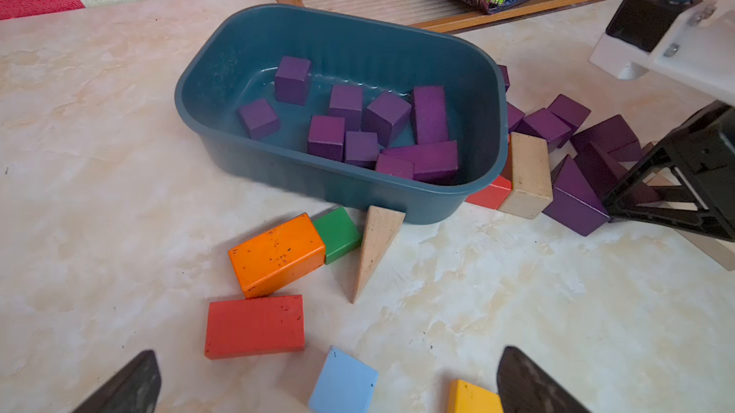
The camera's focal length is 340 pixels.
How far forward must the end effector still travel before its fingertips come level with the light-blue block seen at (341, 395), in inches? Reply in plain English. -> The gripper's remaining advance to be level with the light-blue block seen at (341, 395) is 1.8 in.
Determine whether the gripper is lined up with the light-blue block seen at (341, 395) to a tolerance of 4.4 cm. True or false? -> false
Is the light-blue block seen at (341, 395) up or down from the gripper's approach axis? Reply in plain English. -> In the gripper's own frame, the vertical direction toward the light-blue block seen at (341, 395) is down.
